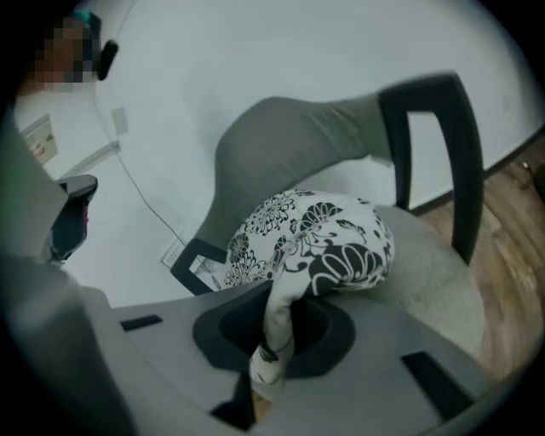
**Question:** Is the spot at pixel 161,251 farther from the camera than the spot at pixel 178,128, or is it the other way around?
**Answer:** the spot at pixel 161,251

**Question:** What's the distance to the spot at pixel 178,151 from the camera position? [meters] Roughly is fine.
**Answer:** about 0.53 m

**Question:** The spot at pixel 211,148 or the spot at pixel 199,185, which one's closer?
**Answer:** the spot at pixel 211,148

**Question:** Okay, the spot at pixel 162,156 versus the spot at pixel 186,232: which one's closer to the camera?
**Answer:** the spot at pixel 162,156

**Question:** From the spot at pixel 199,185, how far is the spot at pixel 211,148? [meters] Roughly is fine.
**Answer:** about 0.22 m

